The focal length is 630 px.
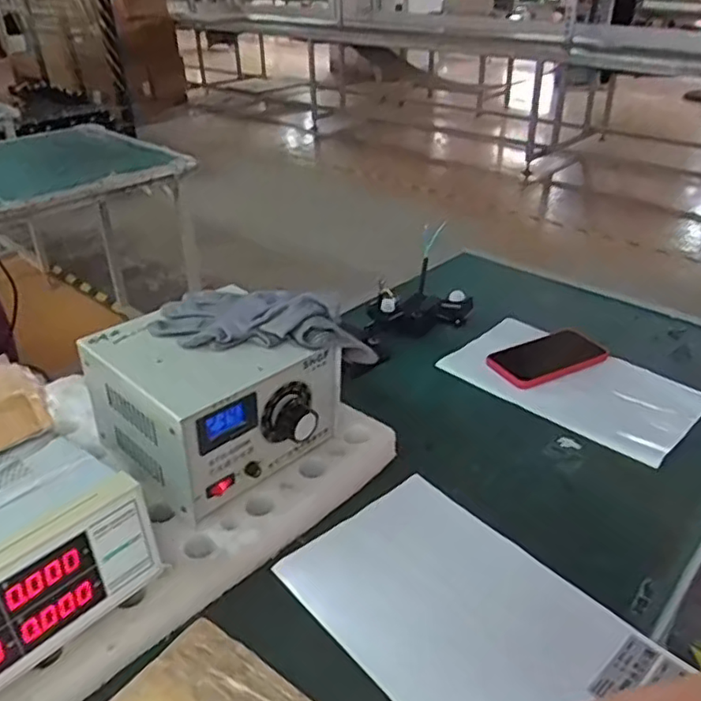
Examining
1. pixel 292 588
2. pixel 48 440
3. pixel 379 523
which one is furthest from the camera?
pixel 379 523

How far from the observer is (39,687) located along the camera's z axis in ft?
1.498

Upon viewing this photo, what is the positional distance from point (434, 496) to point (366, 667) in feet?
0.669

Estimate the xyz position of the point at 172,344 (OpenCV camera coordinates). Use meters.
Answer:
(-0.168, -0.006, 0.598)

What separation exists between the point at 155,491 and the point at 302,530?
0.148 metres

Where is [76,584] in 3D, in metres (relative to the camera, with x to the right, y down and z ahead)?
(-0.188, 0.161, 0.435)

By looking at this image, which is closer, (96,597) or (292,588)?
(96,597)

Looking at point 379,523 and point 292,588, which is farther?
point 379,523

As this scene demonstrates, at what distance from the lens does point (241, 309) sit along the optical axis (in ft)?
2.063

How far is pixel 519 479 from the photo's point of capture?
2.230ft

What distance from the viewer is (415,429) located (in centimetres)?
75.7

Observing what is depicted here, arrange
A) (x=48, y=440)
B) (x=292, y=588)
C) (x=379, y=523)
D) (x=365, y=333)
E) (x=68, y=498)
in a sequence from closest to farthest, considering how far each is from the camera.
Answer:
1. (x=68, y=498)
2. (x=48, y=440)
3. (x=292, y=588)
4. (x=379, y=523)
5. (x=365, y=333)

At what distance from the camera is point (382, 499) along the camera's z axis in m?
0.670

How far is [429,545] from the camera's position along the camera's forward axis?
23.92 inches

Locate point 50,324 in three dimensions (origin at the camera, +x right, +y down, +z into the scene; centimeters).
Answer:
(-110.8, -9.5, 233.7)

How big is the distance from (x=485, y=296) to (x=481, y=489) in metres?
0.554

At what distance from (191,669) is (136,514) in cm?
13.3

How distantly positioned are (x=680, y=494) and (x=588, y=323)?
0.397 meters

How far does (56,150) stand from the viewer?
1854 mm

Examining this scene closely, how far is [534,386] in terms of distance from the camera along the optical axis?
2.754 feet

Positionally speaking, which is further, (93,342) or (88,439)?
(88,439)

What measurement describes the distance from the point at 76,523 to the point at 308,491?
243 millimetres

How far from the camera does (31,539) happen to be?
40.7 centimetres
